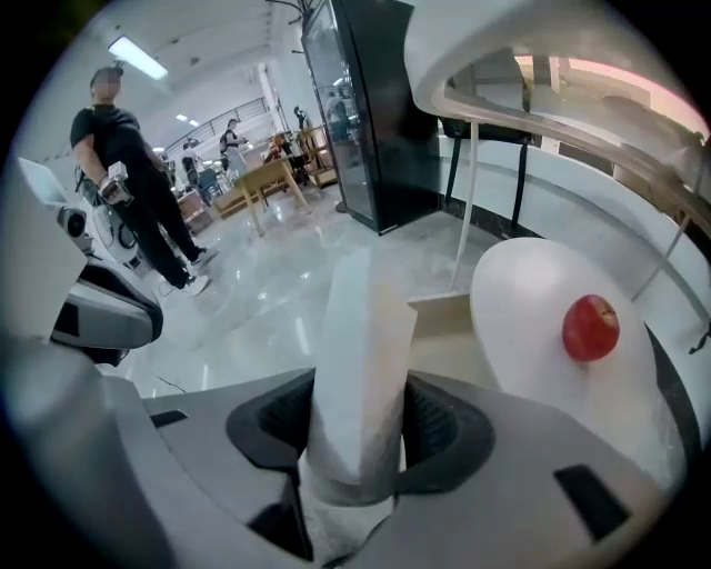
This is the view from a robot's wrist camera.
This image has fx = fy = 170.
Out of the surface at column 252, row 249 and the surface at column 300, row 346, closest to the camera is the surface at column 300, row 346.
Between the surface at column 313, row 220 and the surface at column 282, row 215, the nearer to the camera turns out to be the surface at column 313, row 220.
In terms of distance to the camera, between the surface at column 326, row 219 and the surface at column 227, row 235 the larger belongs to the surface at column 227, row 235.
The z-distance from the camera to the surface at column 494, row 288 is 24 cm.
